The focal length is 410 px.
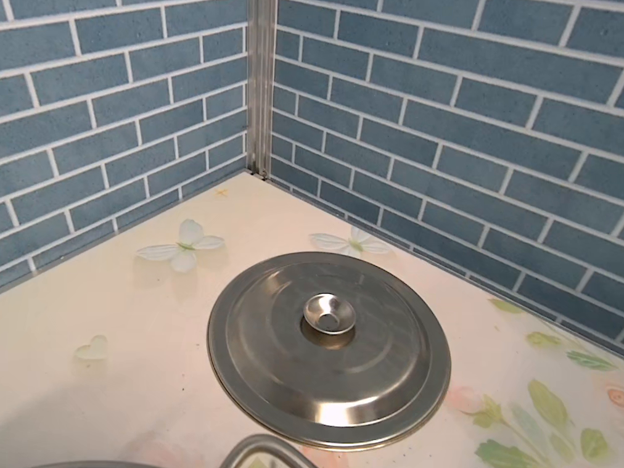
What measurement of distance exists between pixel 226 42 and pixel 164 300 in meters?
0.368

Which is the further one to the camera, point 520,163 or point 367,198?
point 367,198

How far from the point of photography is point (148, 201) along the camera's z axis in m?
0.607

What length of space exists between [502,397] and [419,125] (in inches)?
12.81

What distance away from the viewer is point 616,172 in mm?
476

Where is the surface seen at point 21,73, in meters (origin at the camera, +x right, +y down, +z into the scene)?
(-0.304, -0.157, 0.409)

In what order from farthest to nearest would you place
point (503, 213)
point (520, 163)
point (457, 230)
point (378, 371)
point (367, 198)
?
point (367, 198), point (457, 230), point (503, 213), point (520, 163), point (378, 371)

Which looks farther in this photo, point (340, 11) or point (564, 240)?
point (340, 11)

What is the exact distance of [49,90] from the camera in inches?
17.25

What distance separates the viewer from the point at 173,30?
535 millimetres

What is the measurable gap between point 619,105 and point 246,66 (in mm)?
477

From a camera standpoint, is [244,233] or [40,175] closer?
[40,175]

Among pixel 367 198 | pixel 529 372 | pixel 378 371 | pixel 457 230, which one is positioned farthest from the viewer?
pixel 367 198

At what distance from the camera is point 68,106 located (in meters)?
0.461

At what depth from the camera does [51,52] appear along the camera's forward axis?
0.426 meters

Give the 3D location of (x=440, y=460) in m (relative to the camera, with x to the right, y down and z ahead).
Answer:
(0.111, 0.187, 0.369)

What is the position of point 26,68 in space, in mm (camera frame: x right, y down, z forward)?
(-300, -162, 412)

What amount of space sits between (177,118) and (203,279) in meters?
0.234

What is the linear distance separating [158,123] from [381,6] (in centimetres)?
32.5

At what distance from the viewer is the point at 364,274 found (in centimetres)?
52.7

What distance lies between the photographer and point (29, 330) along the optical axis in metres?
0.418

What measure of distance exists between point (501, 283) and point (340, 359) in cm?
29.8

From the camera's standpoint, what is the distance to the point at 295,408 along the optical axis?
0.382 m
